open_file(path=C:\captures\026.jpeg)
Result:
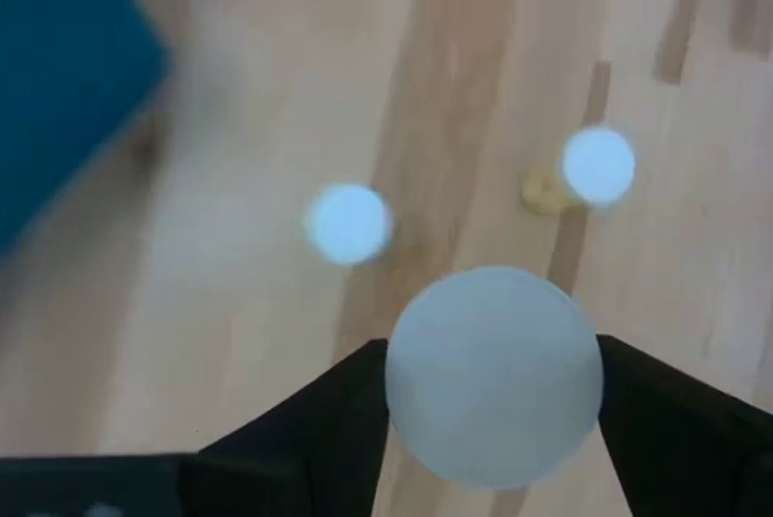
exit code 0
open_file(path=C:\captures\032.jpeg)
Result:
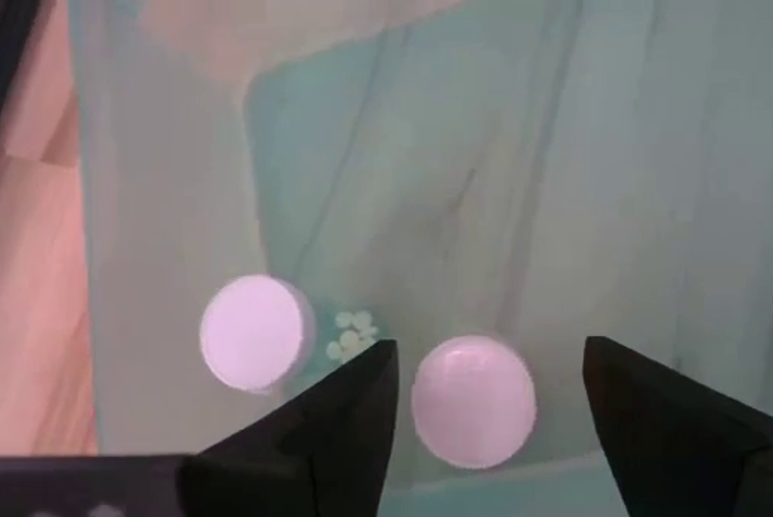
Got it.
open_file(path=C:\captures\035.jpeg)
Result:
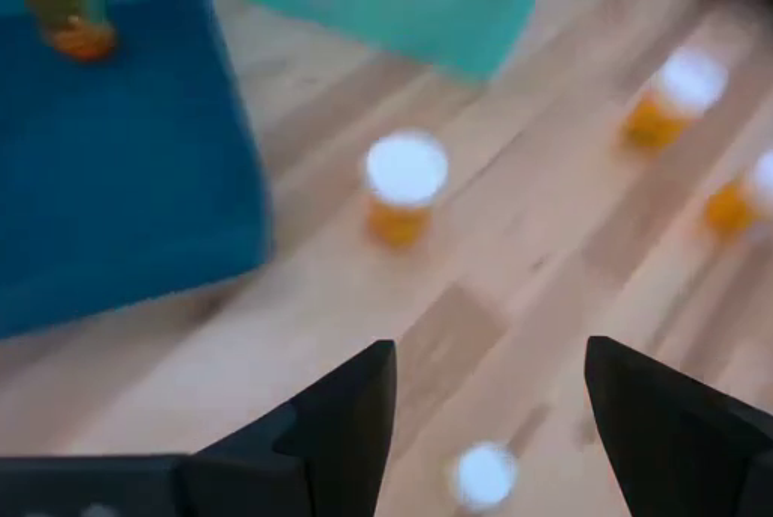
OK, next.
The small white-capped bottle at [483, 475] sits 14 centimeters from the gripper's fingertips.
